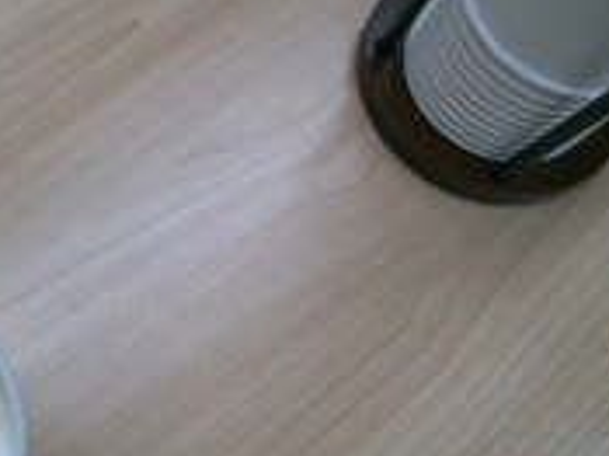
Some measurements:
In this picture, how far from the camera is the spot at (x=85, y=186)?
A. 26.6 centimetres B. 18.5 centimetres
A.
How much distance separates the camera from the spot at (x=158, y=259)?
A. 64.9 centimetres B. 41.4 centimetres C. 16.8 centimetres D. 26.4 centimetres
D.
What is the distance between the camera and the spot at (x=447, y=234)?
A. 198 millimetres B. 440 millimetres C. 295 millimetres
C.
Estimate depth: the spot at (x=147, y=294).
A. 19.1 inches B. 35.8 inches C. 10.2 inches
C.
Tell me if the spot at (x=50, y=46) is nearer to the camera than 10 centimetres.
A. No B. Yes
A.
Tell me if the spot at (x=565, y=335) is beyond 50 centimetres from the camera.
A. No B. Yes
A.
